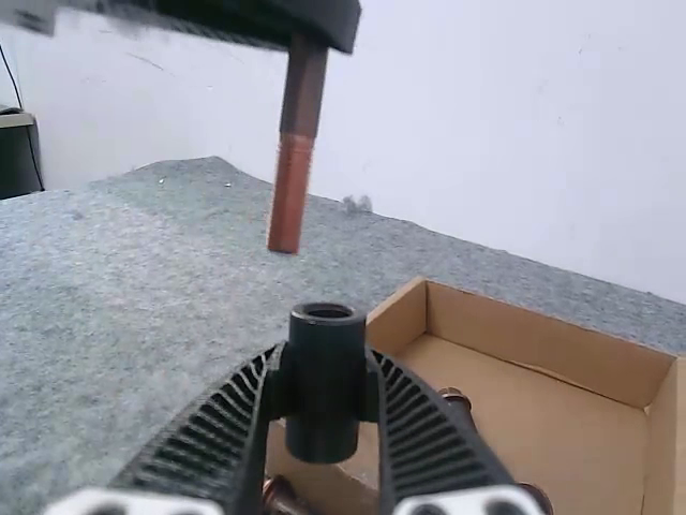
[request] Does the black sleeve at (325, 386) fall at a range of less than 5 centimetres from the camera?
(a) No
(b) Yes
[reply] a
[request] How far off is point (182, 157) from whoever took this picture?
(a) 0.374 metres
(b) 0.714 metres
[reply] b
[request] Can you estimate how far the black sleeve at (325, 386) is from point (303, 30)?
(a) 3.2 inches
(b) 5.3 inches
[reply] a
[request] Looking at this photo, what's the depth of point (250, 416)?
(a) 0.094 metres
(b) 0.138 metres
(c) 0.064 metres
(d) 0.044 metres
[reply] a
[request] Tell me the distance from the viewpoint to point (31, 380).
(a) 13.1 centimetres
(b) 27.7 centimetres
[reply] b
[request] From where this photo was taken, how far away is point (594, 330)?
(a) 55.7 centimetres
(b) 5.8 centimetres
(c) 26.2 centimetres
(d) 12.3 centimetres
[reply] c
